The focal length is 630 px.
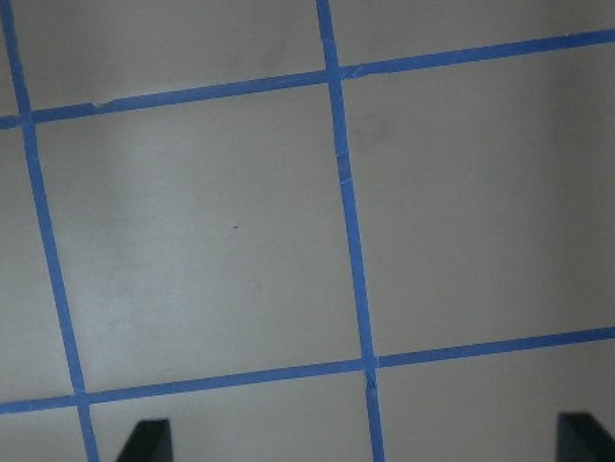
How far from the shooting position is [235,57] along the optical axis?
0.49 metres

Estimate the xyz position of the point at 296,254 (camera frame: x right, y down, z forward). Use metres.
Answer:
(-0.009, 0.019, 0.518)

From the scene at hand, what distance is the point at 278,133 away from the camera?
1.634ft

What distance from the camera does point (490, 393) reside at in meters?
0.54

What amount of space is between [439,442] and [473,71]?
31.1 centimetres

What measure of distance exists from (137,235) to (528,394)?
0.35 metres

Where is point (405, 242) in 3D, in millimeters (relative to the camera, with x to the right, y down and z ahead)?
(79, 9, 514)

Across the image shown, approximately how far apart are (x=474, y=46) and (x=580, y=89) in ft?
0.29

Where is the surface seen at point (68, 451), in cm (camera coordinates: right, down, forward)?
(-20.7, 19.1, 55.7)

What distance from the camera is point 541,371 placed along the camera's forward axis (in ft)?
1.75

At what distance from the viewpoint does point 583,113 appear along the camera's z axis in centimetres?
49.0

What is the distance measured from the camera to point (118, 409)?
54.8 centimetres

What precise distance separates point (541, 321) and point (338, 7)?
0.992 ft

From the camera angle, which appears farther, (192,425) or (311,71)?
(192,425)

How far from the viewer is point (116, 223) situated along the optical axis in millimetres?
515

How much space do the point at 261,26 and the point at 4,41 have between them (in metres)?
0.20

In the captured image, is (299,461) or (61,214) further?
(299,461)

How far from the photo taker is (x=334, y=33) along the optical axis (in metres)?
0.48

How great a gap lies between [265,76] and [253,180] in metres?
0.08

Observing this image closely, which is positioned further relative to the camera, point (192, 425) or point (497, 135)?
point (192, 425)

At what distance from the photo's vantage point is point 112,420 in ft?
1.80
